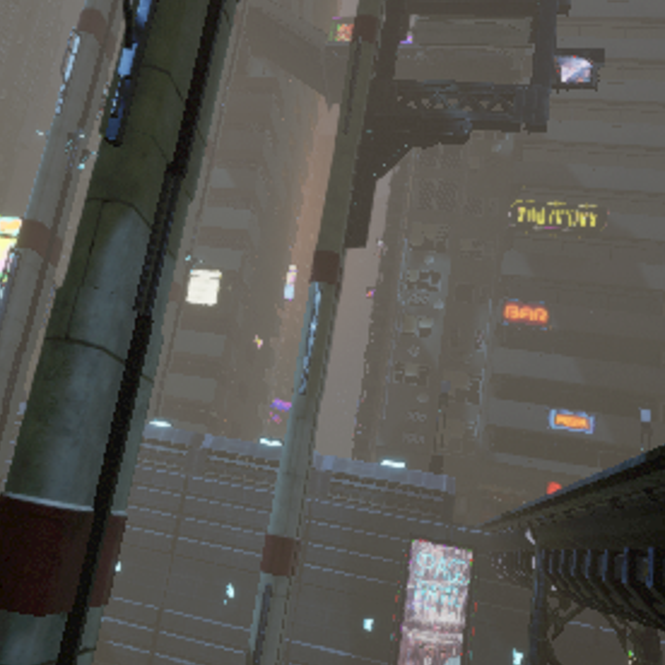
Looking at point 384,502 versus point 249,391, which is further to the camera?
point 249,391

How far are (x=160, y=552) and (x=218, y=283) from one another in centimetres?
2009

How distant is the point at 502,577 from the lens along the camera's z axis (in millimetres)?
32346

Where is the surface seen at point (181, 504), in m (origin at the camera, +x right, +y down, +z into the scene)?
(-7.25, 8.11, 36.16)

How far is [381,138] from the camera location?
2708 centimetres

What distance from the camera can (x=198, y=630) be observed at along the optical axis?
3450cm

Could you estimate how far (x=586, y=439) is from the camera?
44930 mm

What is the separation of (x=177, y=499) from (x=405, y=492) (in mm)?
10557

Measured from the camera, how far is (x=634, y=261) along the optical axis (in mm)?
47557

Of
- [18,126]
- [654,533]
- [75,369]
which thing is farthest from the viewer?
[18,126]

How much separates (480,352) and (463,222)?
28.7 ft

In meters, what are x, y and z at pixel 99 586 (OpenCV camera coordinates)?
(-2.87, 3.10, 9.24)

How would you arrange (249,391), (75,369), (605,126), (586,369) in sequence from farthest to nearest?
(249,391)
(605,126)
(586,369)
(75,369)

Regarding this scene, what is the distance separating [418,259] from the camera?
50.0m

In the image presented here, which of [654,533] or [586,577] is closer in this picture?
[654,533]

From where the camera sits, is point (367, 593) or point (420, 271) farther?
point (420, 271)

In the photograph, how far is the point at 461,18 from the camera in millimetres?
39087

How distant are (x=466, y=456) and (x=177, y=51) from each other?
4112 cm

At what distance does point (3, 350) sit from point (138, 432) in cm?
1765

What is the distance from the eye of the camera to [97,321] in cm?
848

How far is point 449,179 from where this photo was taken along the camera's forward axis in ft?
168

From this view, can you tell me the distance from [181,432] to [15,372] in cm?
1295

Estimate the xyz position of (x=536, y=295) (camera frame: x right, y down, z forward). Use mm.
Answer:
(11596, -2296, 47507)
